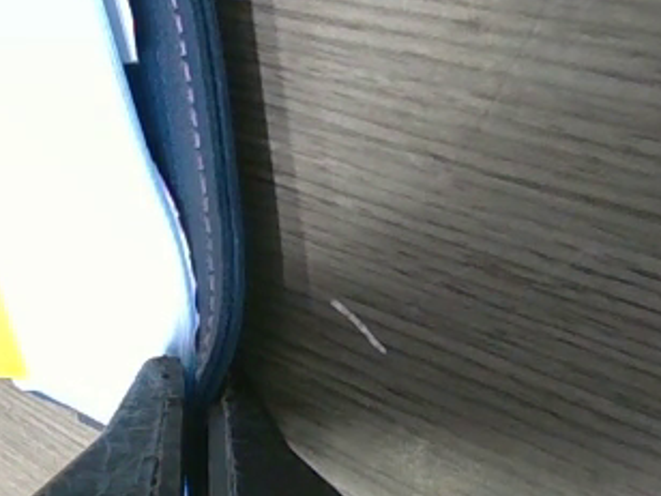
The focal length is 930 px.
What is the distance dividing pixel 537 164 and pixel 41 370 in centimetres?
10.4

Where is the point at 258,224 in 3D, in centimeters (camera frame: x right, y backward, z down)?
(-1.0, -12.8, -0.3)

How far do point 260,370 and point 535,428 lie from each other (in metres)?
0.045

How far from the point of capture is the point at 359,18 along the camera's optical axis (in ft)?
0.334

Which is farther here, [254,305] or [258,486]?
[254,305]

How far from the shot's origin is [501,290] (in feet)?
0.356

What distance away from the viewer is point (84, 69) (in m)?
0.119

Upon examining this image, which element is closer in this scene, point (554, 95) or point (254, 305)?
point (554, 95)

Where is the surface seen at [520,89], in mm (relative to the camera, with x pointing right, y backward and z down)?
(18, -95, -16)

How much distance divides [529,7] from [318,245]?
0.044 metres

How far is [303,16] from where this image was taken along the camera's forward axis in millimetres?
106

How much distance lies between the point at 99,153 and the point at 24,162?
1.9cm

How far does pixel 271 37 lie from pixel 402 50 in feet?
0.059

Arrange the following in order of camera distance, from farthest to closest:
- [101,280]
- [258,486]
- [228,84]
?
[101,280] → [228,84] → [258,486]

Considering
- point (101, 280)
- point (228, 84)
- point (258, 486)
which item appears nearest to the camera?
point (258, 486)

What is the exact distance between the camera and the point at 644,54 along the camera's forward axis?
0.283 feet

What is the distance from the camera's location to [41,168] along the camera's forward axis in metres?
0.136

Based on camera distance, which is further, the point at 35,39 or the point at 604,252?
the point at 35,39

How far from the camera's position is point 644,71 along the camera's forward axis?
8.7 cm

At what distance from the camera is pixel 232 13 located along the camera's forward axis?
112 millimetres

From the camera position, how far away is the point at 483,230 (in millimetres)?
106

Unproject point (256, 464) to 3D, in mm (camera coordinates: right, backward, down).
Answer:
(-8, -99, 23)
